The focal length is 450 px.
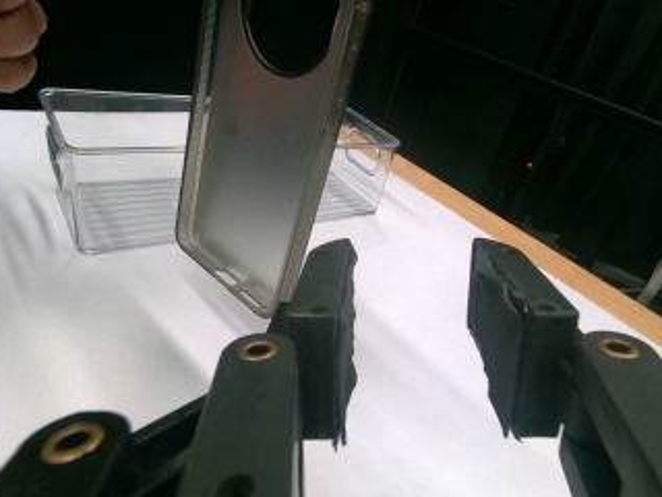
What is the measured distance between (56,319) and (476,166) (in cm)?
151.0

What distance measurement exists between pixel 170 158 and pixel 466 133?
143.6 centimetres

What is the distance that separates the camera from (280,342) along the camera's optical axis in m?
0.068

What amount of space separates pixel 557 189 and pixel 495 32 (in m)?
0.775

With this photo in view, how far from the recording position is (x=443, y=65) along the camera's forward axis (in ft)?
5.123

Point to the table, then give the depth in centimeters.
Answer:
(61,342), 24.4 centimeters

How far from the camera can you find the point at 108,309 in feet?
0.881

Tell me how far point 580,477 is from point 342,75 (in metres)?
0.130

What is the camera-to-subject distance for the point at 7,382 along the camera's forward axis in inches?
8.69

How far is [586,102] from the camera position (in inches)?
38.73

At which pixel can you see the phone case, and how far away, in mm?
(261, 145), 185 mm

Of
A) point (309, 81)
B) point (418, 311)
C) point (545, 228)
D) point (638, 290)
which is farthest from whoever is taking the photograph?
point (545, 228)

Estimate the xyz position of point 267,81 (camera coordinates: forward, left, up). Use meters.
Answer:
(0.176, 0.024, 0.064)

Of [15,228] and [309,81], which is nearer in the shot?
[309,81]

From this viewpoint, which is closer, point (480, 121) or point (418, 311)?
point (418, 311)

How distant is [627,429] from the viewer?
5.0cm

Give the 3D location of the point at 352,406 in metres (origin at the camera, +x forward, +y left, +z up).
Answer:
(0.243, -0.012, -0.086)

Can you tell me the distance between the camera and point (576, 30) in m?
1.300

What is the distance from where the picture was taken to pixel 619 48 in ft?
5.443
